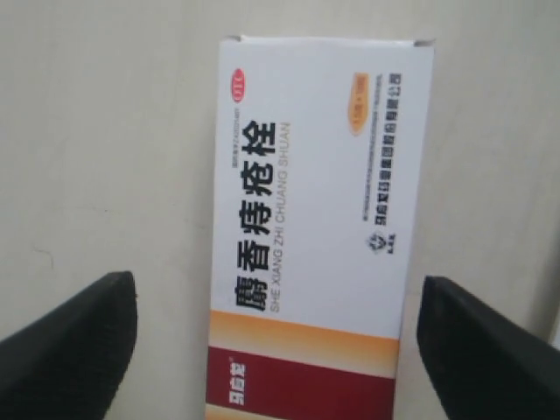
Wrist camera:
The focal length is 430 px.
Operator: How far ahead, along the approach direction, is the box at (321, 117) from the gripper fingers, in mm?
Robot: around 17 mm
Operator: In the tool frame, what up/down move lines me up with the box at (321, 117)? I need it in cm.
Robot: up 4.9 cm
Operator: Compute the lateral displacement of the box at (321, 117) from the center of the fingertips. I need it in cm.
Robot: right 1.0 cm
